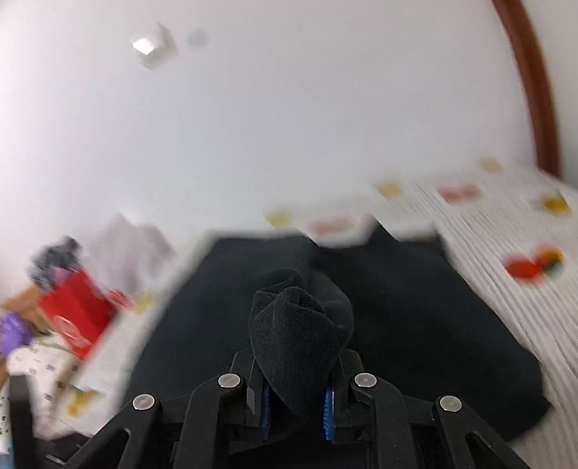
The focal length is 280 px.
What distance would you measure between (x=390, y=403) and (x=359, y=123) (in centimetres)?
55.7

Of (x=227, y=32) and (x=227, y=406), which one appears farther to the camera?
(x=227, y=32)

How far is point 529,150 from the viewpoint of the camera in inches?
18.02

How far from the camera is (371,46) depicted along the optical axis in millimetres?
461

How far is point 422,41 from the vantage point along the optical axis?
43.1cm

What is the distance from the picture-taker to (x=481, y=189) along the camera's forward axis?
1.362 feet

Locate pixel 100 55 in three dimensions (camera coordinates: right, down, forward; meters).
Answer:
(-0.519, -0.505, 0.528)

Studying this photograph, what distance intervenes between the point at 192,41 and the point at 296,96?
0.284 m

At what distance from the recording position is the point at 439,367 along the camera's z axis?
0.165 m

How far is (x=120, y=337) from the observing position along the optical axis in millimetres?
405

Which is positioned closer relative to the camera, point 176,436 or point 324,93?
point 176,436

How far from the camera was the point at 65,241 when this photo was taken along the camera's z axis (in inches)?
27.67

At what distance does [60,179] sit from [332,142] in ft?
2.911

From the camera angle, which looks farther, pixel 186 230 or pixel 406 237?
pixel 186 230

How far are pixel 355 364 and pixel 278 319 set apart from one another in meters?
0.031

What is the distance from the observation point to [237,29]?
48.5 cm

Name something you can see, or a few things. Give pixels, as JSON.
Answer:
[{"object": "tablecloth", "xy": [565, 291]}, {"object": "garment", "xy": [382, 309]}]

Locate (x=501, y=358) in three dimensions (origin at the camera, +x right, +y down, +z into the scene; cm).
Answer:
(15.6, 8.9, 14.9)
